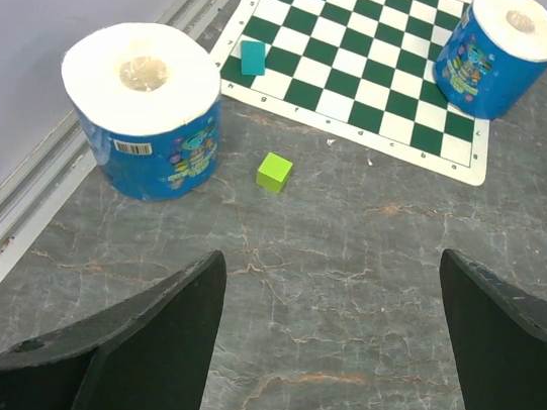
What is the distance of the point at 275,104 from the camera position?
476 mm

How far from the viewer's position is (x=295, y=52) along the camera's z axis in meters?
0.516

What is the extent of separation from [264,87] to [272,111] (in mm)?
33

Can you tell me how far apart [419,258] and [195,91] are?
0.825ft

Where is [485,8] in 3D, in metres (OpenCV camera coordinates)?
(0.227, -0.212, 0.441)

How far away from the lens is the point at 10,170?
449 millimetres

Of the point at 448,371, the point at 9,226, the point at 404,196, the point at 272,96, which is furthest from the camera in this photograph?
the point at 272,96

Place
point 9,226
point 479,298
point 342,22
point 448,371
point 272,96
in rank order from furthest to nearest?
point 342,22 > point 272,96 > point 9,226 > point 448,371 > point 479,298

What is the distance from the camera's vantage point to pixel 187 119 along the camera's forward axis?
33.1cm

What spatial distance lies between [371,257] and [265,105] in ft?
0.647

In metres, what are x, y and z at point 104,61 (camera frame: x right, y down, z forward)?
(-0.122, -0.106, 0.343)

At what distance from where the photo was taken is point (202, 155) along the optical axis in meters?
0.384

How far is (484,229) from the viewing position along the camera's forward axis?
0.435m

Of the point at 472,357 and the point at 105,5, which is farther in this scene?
the point at 105,5

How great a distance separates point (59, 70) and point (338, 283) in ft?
1.090

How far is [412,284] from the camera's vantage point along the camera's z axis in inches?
15.64

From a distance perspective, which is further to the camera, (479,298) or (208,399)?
(208,399)

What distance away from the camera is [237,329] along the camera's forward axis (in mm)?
363

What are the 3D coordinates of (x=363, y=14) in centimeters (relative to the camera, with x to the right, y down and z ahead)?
(11.8, -25.0, 56.4)

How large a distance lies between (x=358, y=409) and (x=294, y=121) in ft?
0.940

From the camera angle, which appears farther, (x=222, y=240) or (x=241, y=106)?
(x=241, y=106)

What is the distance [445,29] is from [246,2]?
27.0 cm

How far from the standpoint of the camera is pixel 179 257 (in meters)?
0.388
